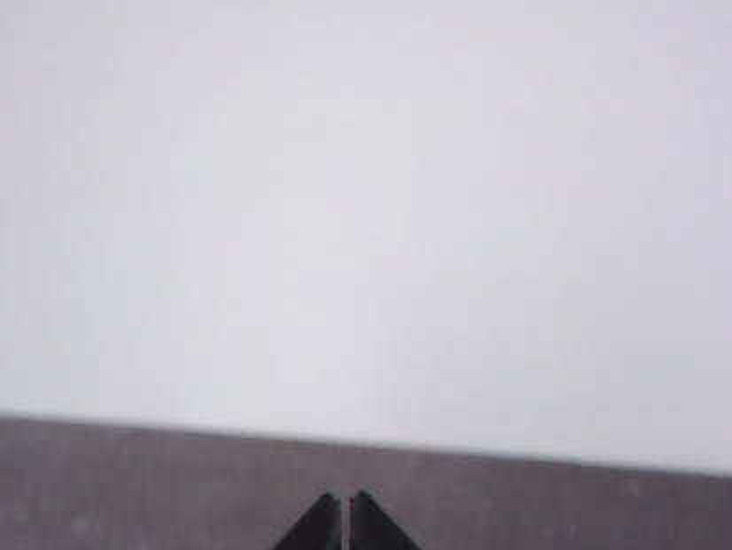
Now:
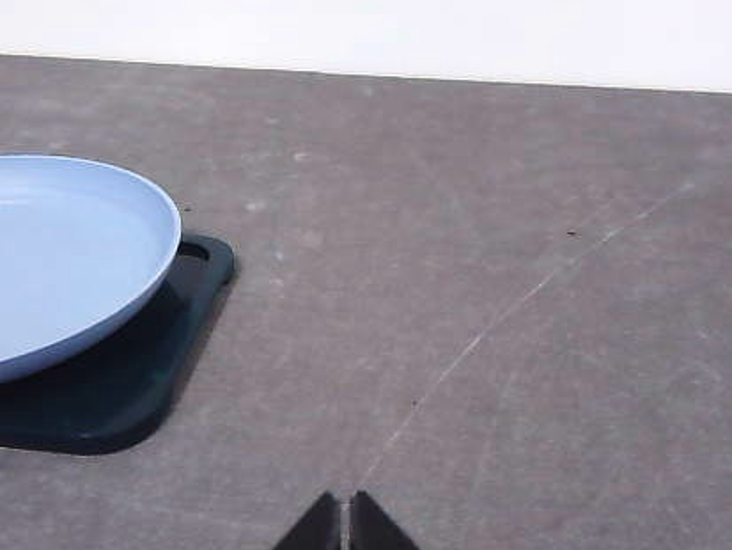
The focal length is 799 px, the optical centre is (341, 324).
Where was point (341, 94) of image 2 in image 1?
[610, 492]
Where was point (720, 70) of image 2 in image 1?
out of view
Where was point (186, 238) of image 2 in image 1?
out of view
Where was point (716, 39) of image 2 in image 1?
out of view
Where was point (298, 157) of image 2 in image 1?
out of view
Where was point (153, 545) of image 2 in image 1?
out of view
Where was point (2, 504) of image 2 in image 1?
out of view
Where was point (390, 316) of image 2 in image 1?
out of view
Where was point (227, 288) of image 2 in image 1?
out of view
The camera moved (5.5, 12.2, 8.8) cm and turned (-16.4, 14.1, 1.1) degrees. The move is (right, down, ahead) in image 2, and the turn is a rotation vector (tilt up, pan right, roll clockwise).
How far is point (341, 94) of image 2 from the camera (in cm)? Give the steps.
Same point in image 1: (610, 492)
Lens distortion: small
Without the rotation = (610, 492) rotated by (16.4, -14.1, -1.1) degrees = (401, 254)
Parallax in y = 254 − 94 = 160 px
Pixels from centre = 254 − 324 = -70 px
Depth = (focal length × move down − pixels from centre × move ahead) ÷ parallax = (799 × 12.2 − (-70) × 8.8) ÷ 160 = (9747.8 − (-616)) ÷ 160 = 10363.8 ÷ 160 = 64.8 cm
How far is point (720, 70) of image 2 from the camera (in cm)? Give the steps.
Same point in image 1: out of view, so can't triangulate
Estimated depth ≈ 68.6 cm
